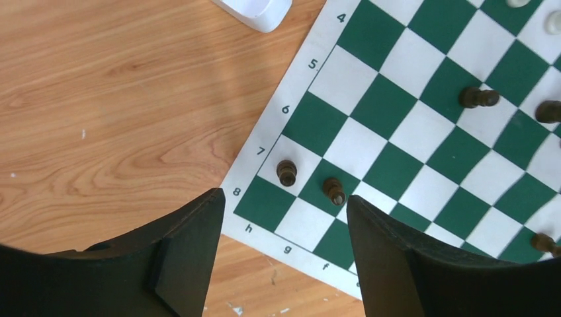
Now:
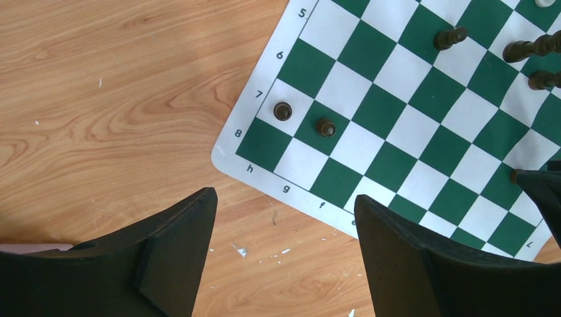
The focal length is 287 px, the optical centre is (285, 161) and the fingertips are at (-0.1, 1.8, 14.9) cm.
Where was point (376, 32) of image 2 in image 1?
[395, 86]
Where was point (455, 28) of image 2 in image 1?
[484, 86]
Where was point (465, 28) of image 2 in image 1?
[496, 92]
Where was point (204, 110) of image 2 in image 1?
[200, 166]
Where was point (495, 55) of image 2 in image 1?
[526, 113]
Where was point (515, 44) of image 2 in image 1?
[551, 105]
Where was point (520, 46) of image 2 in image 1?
[556, 108]
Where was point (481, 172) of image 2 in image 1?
[500, 235]
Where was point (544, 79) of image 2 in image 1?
out of view
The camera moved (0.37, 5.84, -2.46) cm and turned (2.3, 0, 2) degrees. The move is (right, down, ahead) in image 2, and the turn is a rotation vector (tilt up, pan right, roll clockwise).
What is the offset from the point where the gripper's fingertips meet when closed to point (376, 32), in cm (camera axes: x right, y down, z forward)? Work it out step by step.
Match in image 1: (395, 86)
Lens distortion: small
With the camera's turn undone = (395, 86) rotated by (-2.3, 0, -2) degrees = (391, 94)
Disparity in y = 94 - 32 = 62 px
Pixels from centre = 94 - 161 = -67 px
Depth = (focal length * move down - pixels from centre * move ahead) / disparity = (287 * 5.84 - (-67) * (-2.46)) / 62 = (1676.08 - 164.82) / 62 = 1511.26 / 62 = 24.4 cm
Right of the camera ≈ 7.9 cm
Down from the camera ≈ -11.2 cm
From the fingertips = (right, down, depth) - fingertips = (7.9, -11.2, 24.4) - (-0.1, 1.8, 14.9) = (8.0, -13.0, 9.5) cm
Between the fingers? no
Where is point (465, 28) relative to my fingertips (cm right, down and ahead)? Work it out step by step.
Match in image 1: (496, 92)
Lens distortion: small
With the camera's turn undone = (496, 92) rotated by (-2.3, 0, -2) degrees = (492, 97)
Disparity in y = 97 - 28 = 69 px
Pixels from centre = 97 - 161 = -64 px
Depth = (focal length * move down - pixels from centre * move ahead) / disparity = (287 * 5.84 - (-64) * (-2.46)) / 69 = (1676.08 - 157.44) / 69 = 1518.64 / 69 = 22.0 cm
Right of the camera ≈ 14.0 cm
Down from the camera ≈ -10.3 cm
From the fingertips = (right, down, depth) - fingertips = (14.0, -10.3, 22.0) - (-0.1, 1.8, 14.9) = (14.1, -12.1, 7.1) cm
Between the fingers? no
